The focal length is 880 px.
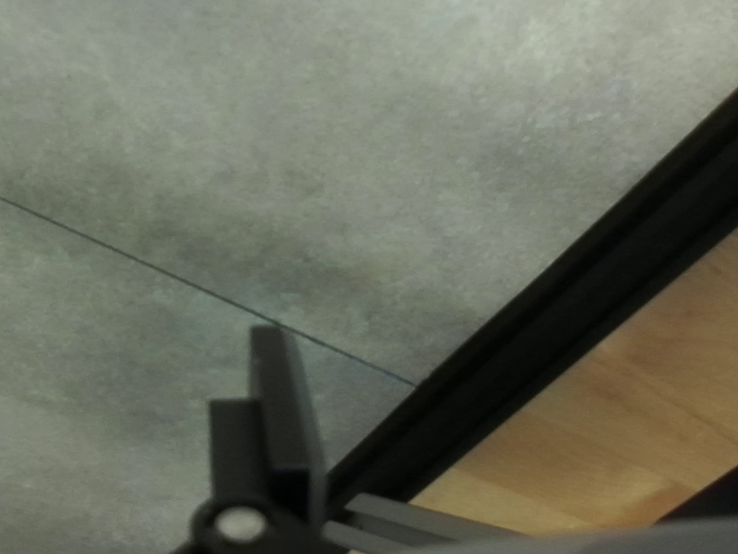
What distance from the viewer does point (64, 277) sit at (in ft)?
0.802

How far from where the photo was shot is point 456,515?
0.353 meters

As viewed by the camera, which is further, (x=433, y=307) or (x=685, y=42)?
(x=433, y=307)

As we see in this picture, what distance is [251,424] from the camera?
0.128 m

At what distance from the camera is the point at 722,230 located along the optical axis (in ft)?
0.895

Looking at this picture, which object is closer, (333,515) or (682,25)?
(682,25)

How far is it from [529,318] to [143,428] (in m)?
0.132

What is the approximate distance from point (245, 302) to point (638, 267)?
0.391ft

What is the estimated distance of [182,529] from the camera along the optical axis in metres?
0.329

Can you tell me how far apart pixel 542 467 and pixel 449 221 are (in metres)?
0.127

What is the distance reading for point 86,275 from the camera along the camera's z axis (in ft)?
0.806

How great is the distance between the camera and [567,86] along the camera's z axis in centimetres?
24.5

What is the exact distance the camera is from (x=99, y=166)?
0.226 m

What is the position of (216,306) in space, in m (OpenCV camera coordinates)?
(-0.046, 0.009, 0.264)

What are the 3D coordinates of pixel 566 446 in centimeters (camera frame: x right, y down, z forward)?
(7.2, 6.4, 34.0)

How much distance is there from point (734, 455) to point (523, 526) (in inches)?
3.27

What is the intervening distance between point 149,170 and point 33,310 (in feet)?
0.193

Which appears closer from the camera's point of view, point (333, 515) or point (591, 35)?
point (591, 35)

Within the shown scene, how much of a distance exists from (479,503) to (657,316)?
0.333ft

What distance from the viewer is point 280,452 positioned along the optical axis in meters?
0.112

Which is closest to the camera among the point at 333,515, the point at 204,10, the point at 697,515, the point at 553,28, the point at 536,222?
the point at 204,10

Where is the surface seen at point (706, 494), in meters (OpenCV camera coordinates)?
(0.133, 0.088, 0.372)

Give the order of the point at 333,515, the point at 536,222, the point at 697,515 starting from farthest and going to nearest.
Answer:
1. the point at 697,515
2. the point at 333,515
3. the point at 536,222
